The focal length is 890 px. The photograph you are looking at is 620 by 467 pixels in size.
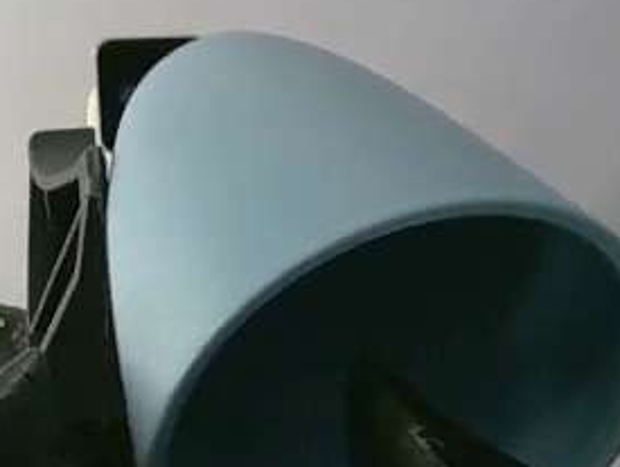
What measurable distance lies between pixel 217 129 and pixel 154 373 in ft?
0.164

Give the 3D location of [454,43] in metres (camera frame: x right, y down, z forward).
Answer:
(0.098, -0.130, 0.629)

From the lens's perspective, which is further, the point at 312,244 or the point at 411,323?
the point at 411,323

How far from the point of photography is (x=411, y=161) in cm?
13.1

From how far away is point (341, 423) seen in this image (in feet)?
0.565

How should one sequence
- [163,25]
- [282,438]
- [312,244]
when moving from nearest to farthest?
1. [312,244]
2. [282,438]
3. [163,25]

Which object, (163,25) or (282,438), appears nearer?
(282,438)

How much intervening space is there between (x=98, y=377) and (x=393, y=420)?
0.118 metres

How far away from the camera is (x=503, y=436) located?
0.535ft

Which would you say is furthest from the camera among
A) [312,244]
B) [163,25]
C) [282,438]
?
[163,25]

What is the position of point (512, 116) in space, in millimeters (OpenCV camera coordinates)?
(140, -81, 640)

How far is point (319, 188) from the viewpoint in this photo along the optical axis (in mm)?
126

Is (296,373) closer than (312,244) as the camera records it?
No

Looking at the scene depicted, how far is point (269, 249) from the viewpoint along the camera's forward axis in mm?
118

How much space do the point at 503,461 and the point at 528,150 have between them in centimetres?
56.5

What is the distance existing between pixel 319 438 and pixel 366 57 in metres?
0.499

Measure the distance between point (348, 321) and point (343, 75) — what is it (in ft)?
0.160

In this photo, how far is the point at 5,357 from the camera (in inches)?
12.54

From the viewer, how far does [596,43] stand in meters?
0.620

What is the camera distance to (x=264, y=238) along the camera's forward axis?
0.121 metres

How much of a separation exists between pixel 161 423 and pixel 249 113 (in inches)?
2.37

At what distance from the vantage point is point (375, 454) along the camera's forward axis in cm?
12.7

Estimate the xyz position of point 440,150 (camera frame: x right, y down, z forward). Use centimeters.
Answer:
(1.9, -1.2, 13.6)
